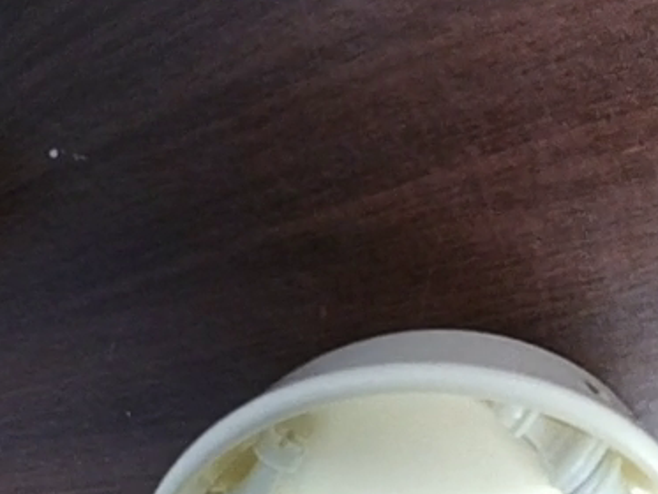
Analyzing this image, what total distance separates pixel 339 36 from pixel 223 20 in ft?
0.098

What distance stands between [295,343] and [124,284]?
0.048 meters

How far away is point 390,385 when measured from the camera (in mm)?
95

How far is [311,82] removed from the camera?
134mm

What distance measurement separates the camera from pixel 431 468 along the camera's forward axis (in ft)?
0.399

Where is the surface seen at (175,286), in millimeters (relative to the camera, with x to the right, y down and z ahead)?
(-38, 10, 145)

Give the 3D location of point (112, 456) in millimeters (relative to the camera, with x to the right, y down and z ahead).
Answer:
(-61, 59, 153)

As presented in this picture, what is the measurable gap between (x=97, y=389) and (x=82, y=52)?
94 millimetres

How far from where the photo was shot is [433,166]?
0.424ft

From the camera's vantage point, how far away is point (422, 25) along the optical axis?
128 mm

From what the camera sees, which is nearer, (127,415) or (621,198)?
(621,198)

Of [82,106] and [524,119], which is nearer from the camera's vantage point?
[524,119]

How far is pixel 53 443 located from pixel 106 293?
0.172ft

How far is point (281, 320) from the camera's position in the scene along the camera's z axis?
5.48 inches

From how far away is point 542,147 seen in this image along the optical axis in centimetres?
12.4

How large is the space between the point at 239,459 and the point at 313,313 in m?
0.038

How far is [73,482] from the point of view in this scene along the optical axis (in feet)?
0.514

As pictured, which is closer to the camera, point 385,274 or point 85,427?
point 385,274

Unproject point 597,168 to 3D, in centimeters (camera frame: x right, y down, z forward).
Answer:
(5.9, -1.8, 12.1)

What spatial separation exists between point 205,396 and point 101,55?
95 mm

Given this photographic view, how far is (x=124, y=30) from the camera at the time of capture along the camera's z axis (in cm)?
14.5
